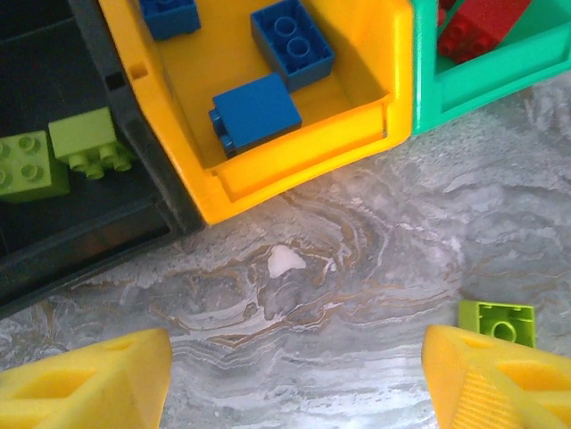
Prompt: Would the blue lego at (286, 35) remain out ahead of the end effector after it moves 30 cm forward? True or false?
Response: false

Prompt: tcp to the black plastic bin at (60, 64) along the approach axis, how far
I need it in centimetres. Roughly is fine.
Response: 17 cm

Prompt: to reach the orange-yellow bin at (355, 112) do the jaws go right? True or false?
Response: true

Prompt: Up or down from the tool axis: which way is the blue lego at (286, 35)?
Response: up

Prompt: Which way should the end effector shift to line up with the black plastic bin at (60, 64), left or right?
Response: left

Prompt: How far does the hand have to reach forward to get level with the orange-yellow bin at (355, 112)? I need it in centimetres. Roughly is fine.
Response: 11 cm

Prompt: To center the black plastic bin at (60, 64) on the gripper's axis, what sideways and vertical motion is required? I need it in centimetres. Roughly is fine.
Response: 15 cm to the left, 6 cm up

